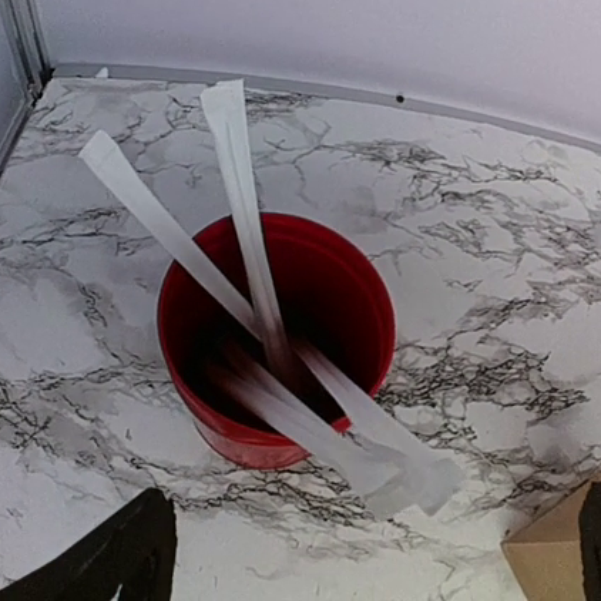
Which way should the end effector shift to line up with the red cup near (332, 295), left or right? Measured against the claw, the red cup near (332, 295) lies left.
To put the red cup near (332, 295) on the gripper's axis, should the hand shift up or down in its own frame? To aim directly at the red cup near (332, 295), the end effector must shift, in its own frame, down.
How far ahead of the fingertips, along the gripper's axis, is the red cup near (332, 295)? In the gripper's forward direction, the gap from the tips to the red cup near (332, 295) measures 169 millimeters.
